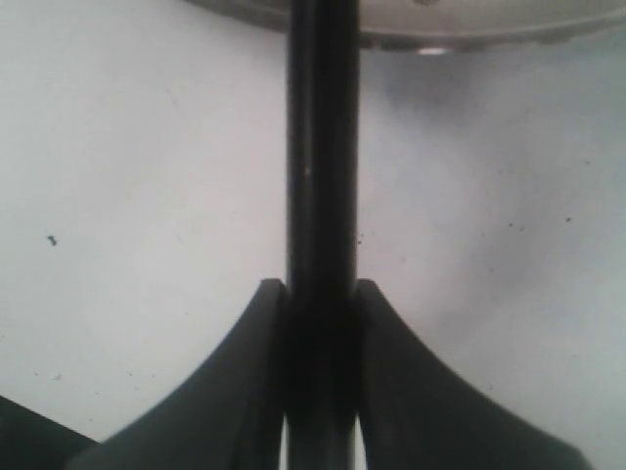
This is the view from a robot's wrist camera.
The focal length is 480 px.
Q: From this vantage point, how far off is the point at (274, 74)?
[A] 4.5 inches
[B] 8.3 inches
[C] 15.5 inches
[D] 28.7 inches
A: [A] 4.5 inches
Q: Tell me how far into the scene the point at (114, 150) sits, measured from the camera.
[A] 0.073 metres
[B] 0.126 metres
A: [B] 0.126 metres
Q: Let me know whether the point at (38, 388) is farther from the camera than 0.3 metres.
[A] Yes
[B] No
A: [B] No
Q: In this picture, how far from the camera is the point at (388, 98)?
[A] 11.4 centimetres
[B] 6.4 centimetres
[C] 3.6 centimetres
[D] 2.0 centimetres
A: [A] 11.4 centimetres
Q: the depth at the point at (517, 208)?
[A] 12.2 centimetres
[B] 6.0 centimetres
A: [A] 12.2 centimetres
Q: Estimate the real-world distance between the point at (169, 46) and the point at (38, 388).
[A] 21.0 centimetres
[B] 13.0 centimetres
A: [B] 13.0 centimetres
